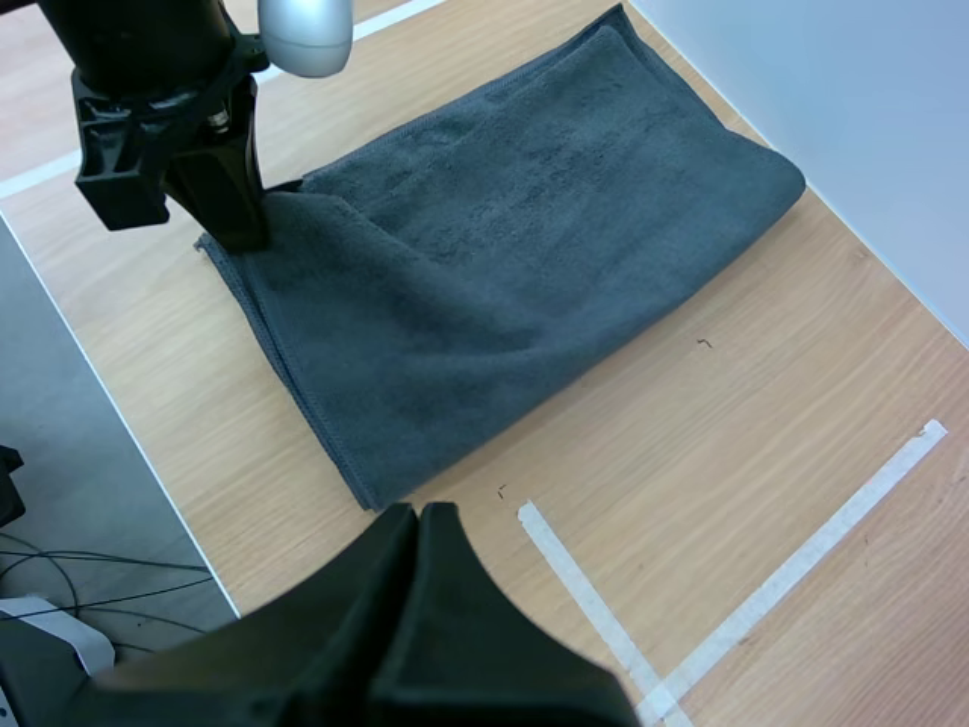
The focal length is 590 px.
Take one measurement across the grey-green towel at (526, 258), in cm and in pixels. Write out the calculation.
Physical size ≈ 19.8 cm
Edge pixels: (430, 113), (596, 362)
Size in the image = √((596 − 430)² + (362 − 113)²) = 299 px
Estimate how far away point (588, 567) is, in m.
0.313
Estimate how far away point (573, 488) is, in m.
0.326
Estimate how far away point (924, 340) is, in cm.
38.5
